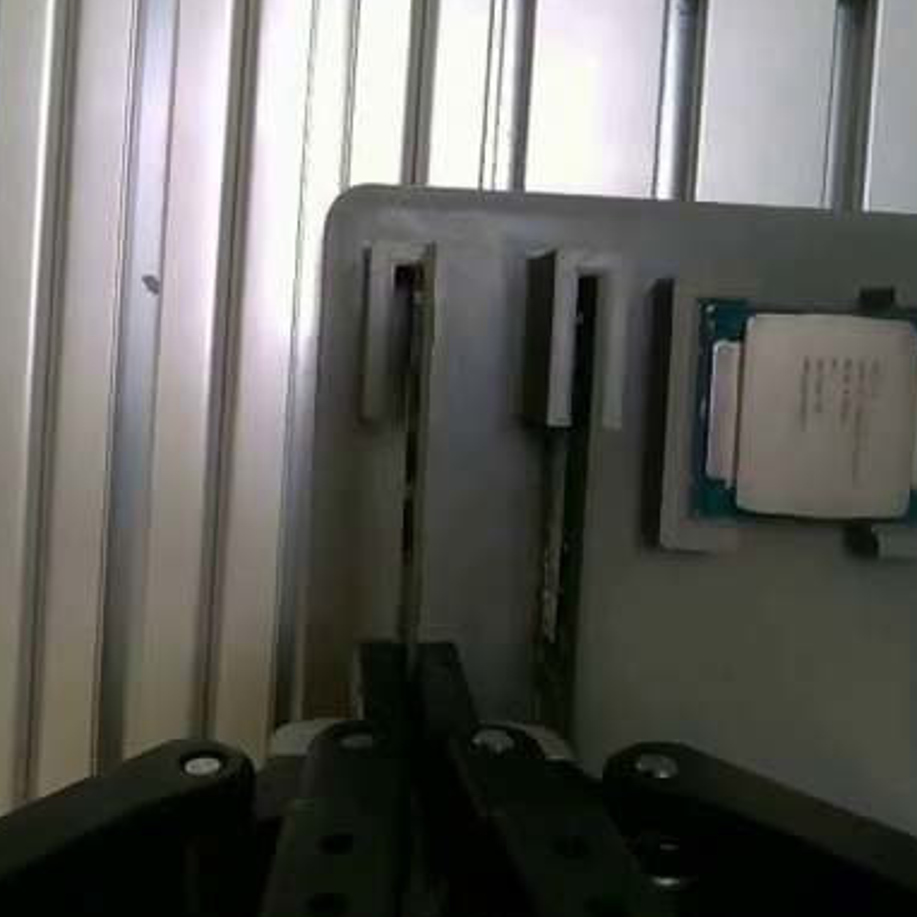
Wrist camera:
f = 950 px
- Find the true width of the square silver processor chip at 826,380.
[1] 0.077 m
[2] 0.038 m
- 2
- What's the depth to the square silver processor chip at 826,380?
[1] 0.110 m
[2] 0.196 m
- 2
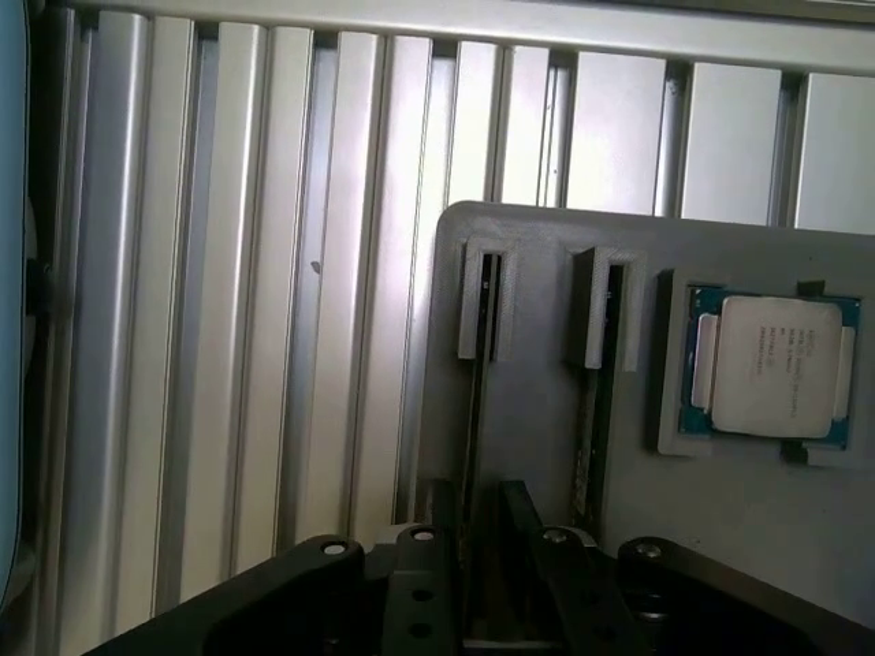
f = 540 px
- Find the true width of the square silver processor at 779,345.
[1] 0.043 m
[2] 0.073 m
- 1
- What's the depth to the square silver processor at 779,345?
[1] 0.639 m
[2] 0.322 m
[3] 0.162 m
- 3
